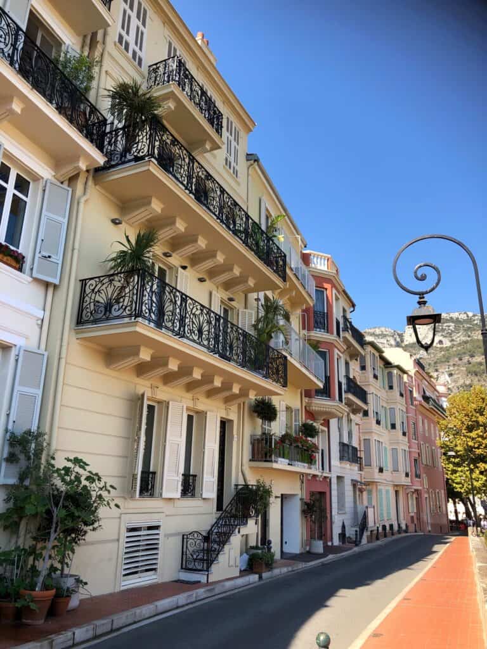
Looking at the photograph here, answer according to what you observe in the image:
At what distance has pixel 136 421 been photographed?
37.1 ft

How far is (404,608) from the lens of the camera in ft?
35.7

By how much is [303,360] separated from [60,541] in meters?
13.4

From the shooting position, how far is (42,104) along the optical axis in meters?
8.84

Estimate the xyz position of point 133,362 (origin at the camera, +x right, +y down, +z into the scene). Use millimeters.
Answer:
(-2263, 789, 10828)

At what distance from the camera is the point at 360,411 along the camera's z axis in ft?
110

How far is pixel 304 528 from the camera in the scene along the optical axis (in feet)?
68.4

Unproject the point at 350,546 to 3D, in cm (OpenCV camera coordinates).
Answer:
(508, 1051, 2491)

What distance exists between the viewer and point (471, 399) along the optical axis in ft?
135

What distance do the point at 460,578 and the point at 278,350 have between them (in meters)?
8.49

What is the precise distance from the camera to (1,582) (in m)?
7.70

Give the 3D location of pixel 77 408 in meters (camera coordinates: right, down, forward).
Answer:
(-3.13, 1.59, 9.95)

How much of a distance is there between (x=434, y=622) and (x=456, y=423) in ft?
111

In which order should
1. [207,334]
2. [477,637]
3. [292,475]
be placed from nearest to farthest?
[477,637] → [207,334] → [292,475]

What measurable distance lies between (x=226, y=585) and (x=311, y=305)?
13.7m

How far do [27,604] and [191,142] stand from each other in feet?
37.9

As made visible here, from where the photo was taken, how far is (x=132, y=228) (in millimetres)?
12141

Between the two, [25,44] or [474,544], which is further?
[474,544]

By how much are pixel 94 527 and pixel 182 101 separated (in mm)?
9931

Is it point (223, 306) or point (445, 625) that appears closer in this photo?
point (445, 625)

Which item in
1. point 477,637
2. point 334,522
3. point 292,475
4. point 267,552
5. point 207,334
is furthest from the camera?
point 334,522

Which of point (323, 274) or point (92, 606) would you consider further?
point (323, 274)

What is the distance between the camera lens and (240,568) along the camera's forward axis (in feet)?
45.9
